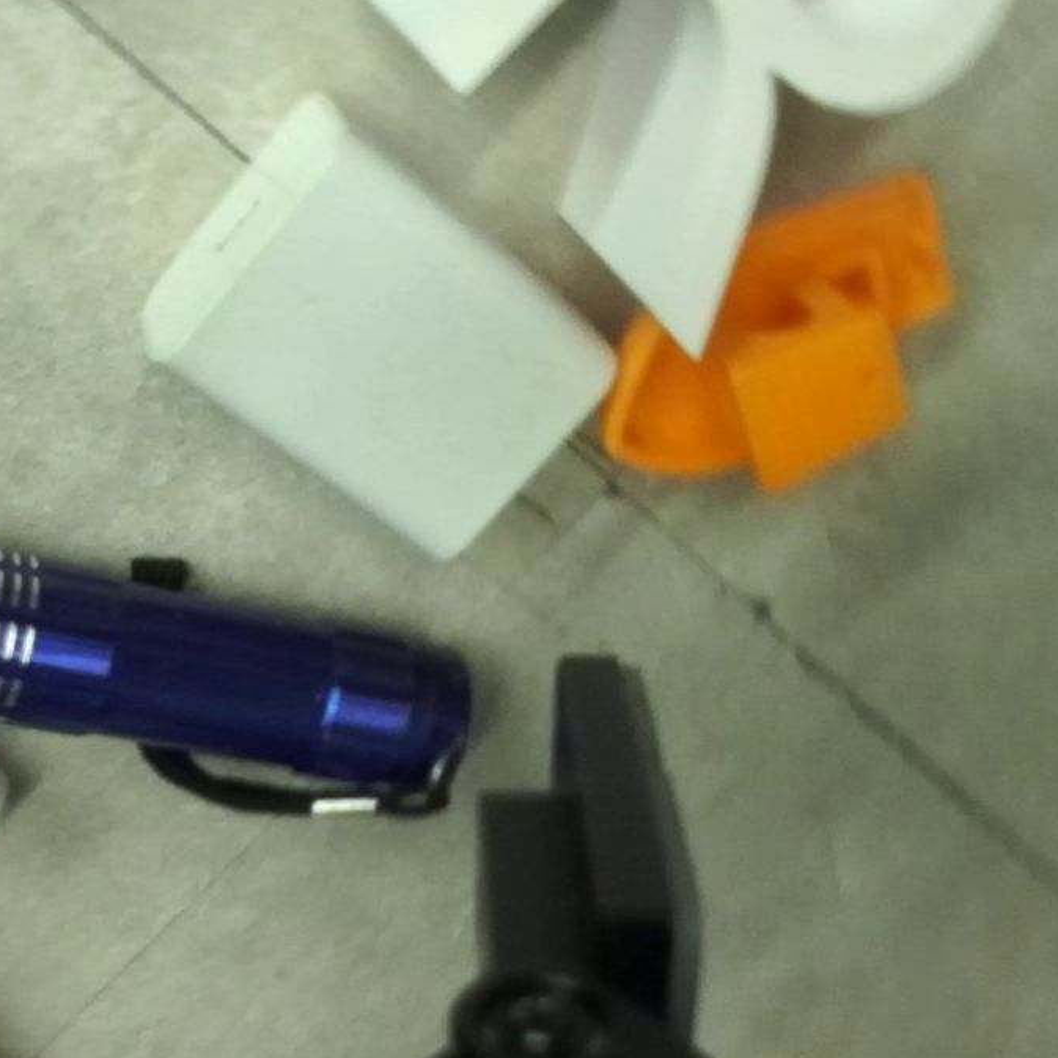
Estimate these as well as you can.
[request] If motion from the blue flashlight's position to the white block near (379, 329)'s position continued one more equal step, would it end up to the right or left of the white block near (379, 329)?
[reply] right
[request] Which way should a wrist camera swing, right or left, to re-center its view from the white block near (379, 329) to the blue flashlight?
[reply] left
